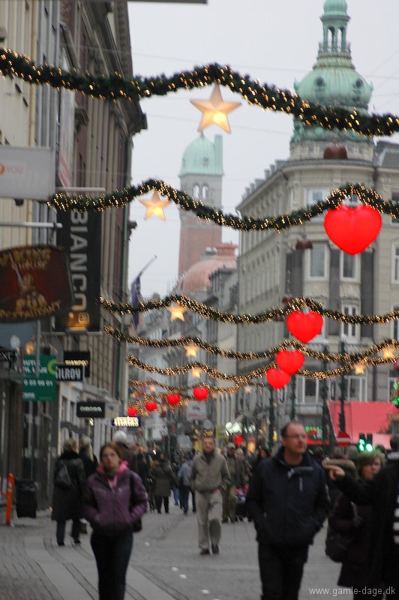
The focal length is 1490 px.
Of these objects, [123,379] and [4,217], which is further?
[123,379]

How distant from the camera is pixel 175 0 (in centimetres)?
1194

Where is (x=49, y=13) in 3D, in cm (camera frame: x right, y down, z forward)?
(-388, -739, 3844)

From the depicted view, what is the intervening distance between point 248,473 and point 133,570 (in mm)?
21754

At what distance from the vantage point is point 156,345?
47000 mm

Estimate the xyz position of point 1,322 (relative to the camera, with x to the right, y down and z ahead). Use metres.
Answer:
(-2.20, 0.24, 16.47)

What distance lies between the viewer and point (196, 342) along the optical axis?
44.1 metres

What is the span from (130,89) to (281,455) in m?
5.46

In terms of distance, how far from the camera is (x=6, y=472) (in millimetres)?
31453

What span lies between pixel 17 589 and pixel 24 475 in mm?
19511

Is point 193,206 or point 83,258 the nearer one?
point 193,206

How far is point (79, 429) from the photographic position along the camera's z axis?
3812 cm

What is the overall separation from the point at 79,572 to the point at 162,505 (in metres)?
34.0

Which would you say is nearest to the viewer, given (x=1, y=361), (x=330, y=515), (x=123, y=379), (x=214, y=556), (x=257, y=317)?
(x=330, y=515)

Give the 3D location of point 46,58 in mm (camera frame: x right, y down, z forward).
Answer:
(-3940, -6224, 38406)

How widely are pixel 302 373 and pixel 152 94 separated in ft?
131

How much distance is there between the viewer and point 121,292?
2872 inches

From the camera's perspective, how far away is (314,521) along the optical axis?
10.7 metres

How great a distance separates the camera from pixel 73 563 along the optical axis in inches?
736

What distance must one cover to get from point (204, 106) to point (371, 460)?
6.07 metres

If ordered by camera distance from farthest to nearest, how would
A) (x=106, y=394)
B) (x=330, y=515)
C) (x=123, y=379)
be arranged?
(x=123, y=379) > (x=106, y=394) > (x=330, y=515)

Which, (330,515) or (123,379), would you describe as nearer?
(330,515)

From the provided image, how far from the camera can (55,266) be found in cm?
1648
